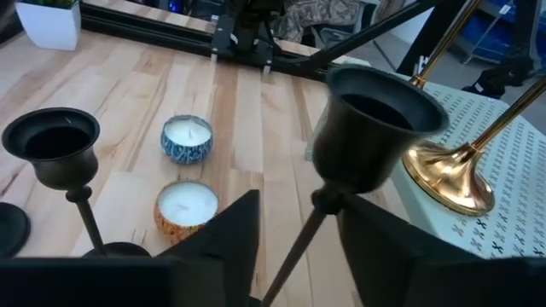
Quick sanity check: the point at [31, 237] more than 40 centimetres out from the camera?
no
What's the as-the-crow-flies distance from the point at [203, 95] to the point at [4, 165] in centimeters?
27.6 centimetres
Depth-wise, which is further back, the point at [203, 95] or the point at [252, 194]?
the point at [203, 95]
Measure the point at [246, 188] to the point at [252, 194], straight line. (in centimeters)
26.4 centimetres
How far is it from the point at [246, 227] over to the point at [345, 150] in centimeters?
3.6 centimetres
